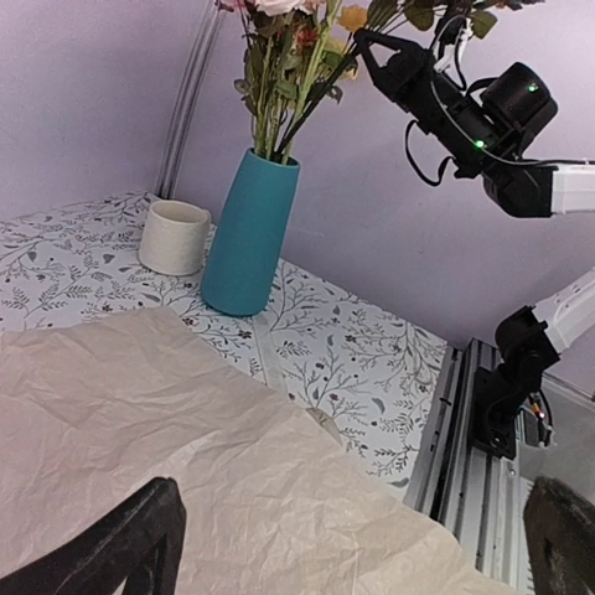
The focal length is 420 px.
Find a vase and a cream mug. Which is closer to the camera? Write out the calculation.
Vase: at (255, 211), depth ≈ 48.9 cm
Cream mug: at (176, 226), depth ≈ 54.4 cm
Compare the depths: 48.9 < 54.4
Answer: vase
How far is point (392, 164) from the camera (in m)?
0.721
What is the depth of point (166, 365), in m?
0.420
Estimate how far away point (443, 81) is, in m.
0.394
